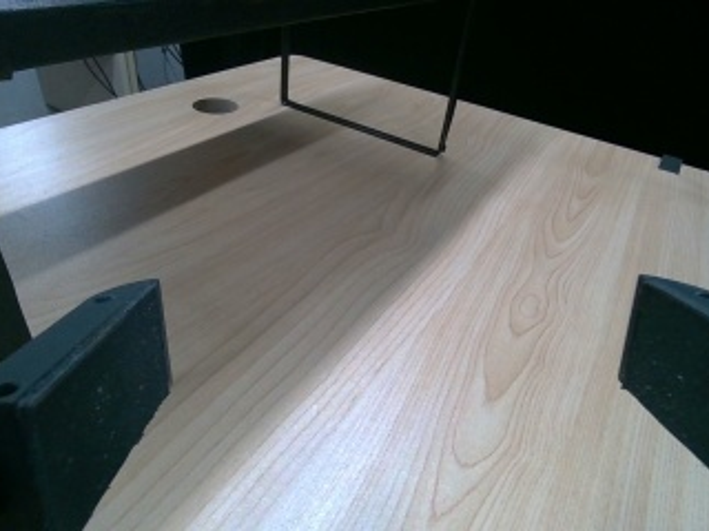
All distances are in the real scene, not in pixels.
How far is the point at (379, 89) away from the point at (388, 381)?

roughly 58.3cm

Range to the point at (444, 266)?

roughly 37.4cm

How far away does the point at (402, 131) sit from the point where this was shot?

roughly 60.4cm

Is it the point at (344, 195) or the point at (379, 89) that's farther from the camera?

the point at (379, 89)

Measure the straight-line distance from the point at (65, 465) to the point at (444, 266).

roughly 33.1cm

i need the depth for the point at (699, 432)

roughly 8.0cm

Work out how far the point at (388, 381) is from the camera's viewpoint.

roughly 27.5cm

